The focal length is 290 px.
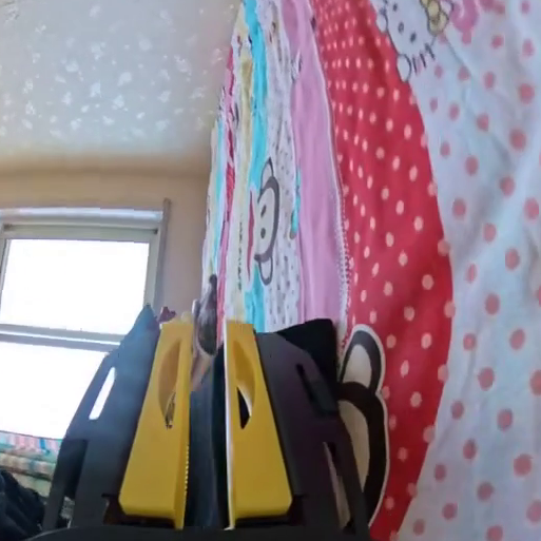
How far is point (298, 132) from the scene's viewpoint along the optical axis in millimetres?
322

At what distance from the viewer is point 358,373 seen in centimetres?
17.5

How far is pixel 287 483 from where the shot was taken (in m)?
0.06

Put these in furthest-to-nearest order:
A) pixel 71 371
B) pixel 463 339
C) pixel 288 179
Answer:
1. pixel 71 371
2. pixel 288 179
3. pixel 463 339

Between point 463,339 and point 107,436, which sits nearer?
point 107,436

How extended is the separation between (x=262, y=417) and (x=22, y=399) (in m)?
2.17

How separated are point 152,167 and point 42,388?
1.61 m

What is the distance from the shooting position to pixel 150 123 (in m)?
1.35

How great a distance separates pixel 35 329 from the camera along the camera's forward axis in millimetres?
1479

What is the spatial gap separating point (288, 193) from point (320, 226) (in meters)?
0.12

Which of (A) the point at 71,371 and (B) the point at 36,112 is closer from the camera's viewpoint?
(B) the point at 36,112

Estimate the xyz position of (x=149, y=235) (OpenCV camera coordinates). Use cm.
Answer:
(-78.6, -25.2, 184.5)

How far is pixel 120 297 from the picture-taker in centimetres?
171.9

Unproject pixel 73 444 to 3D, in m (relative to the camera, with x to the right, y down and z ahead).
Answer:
(-0.049, 0.043, 0.054)

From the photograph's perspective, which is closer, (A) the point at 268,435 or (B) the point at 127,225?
(A) the point at 268,435

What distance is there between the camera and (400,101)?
15.3 centimetres

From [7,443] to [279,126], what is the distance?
2.01 m

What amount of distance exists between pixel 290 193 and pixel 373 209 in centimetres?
18.7

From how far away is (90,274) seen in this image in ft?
5.58

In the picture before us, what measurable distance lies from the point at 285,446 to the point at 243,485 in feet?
0.05

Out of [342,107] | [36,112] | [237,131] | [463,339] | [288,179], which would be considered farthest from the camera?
[36,112]

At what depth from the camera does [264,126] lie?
484 millimetres

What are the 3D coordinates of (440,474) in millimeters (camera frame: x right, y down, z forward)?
(77, 78, 96)
